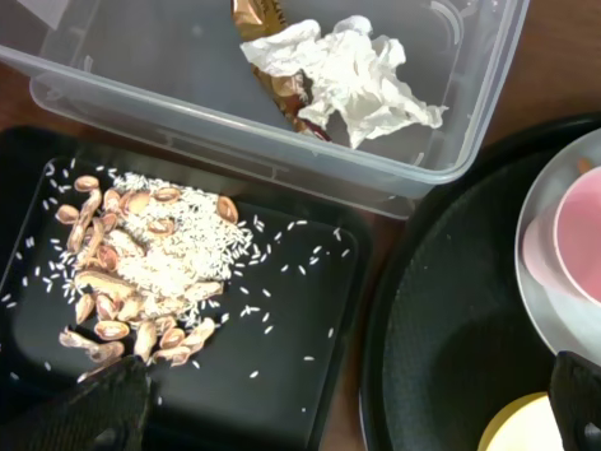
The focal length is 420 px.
> Move the jaws to point at the gold-brown wrapper: how far each way? Round it.
5 cm to the left and 3 cm up
> Measure how far the crumpled white napkin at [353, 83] is from the gripper's fingertips. Round it.
About 22 cm
> Ignoring left-right and up-down, how far ahead of the fingers along the approach axis is the gold-brown wrapper? Round it.
About 23 cm
